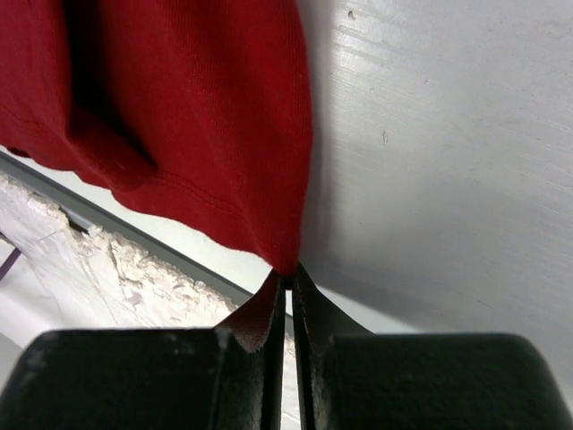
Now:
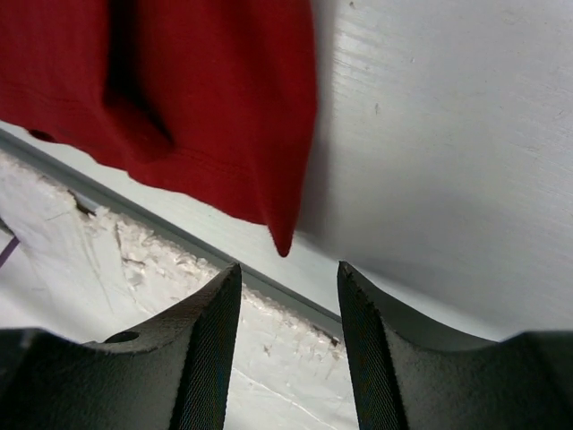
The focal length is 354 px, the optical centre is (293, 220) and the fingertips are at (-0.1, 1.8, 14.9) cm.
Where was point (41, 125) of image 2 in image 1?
[19, 144]
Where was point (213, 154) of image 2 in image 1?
[200, 182]
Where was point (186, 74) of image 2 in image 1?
[163, 97]
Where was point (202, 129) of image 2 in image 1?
[186, 155]
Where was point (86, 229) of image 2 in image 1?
[81, 248]
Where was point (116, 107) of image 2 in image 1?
[88, 135]
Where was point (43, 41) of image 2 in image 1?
[2, 61]
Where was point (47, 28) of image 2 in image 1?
[3, 47]
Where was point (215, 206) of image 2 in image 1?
[208, 235]
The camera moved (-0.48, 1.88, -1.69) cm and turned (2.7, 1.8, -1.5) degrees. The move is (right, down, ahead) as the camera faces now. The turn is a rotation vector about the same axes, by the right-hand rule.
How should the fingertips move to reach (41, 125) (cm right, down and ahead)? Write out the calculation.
In image 1: (19, 144)
Lens distortion: small
With the camera's turn undone = (19, 144) rotated by (-2.7, -1.8, 1.5) degrees = (5, 152)
Shift in x = 5 - 41 = -36 px
Pixels from centre = 5 - 293 = -288 px
Depth = (focal length * move right - pixels from centre * move ahead) / shift = (354 * (-0.48) - (-288) * (-1.69)) / (-36) = (-169.92 - 486.72) / (-36) = -656.64 / (-36) = 18.2 cm
Right of the camera: about -13.2 cm
Down from the camera: about -5.0 cm
From the fingertips = (right, down, depth) - fingertips = (-13.2, -5.0, 18.2) - (-0.1, 1.8, 14.9) = (-13.1, -6.8, 3.3) cm
Between the fingers? no
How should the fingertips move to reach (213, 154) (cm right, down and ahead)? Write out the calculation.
In image 1: (200, 182)
Lens distortion: small
With the camera's turn undone = (200, 182) rotated by (-2.7, -1.8, 1.5) degrees = (189, 196)
Shift in y = 196 - 154 = 42 px
Pixels from centre = 196 - 220 = -24 px
Depth = (focal length * move down - pixels from centre * move ahead) / shift = (354 * 1.88 - (-24) * (-1.69)) / 42 = (665.52 - 40.56) / 42 = 624.96 / 42 = 14.9 cm
Right of the camera = (x - centre x) * depth / focal length = (213 - 293) * 14.9 / 354 = -3.4 cm
Down from the camera = (y - centre y) * depth / focal length = (154 - 220) * 14.9 / 354 = -2.8 cm
From the fingertips = (right, down, depth) - fingertips = (-3.4, -2.8, 14.9) - (-0.1, 1.8, 14.9) = (-3.3, -4.6, 0.0) cm
Between the fingers? no
